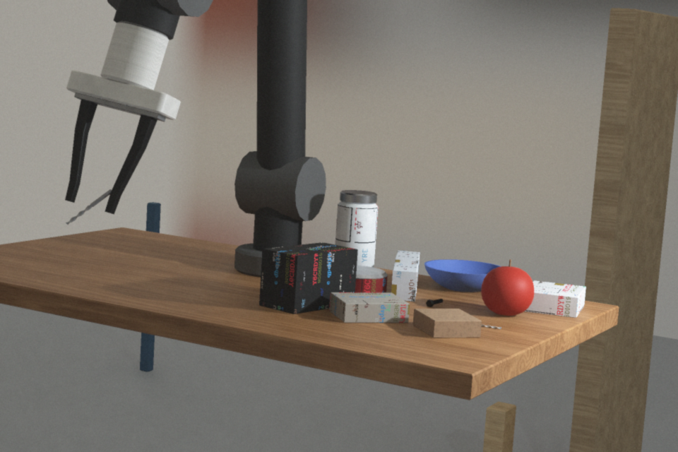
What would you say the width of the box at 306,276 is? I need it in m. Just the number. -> 0.13
